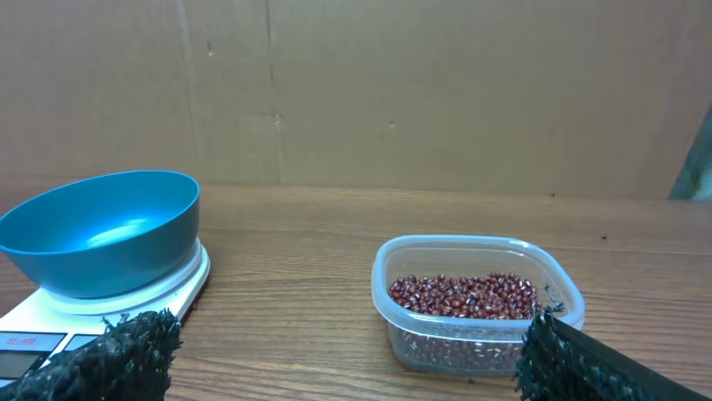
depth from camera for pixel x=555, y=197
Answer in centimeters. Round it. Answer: approx. 60 centimeters
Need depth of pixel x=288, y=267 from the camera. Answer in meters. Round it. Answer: approx. 0.43 meters
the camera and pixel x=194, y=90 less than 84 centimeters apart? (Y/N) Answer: Y
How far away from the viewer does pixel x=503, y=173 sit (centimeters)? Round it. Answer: approx. 60 centimeters
